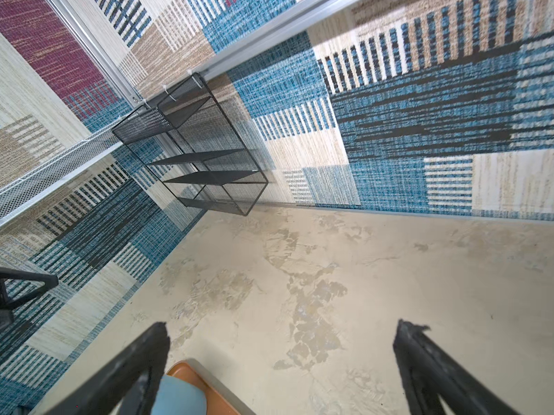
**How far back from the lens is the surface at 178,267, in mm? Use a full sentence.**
Looking through the camera, the surface at 178,267 is about 725 mm away.

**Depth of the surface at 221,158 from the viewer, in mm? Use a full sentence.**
Relative to the camera, the surface at 221,158 sits at a depth of 754 mm.

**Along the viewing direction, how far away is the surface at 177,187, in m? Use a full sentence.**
The z-distance from the camera to the surface at 177,187 is 0.897 m.

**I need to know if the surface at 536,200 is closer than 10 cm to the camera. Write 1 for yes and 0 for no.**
0

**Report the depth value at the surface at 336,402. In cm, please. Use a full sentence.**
In this image, the depth of the surface at 336,402 is roughly 31.5 cm.

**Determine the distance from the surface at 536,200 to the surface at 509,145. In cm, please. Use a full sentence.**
The actual distance between the surface at 536,200 and the surface at 509,145 is close to 10.5 cm.

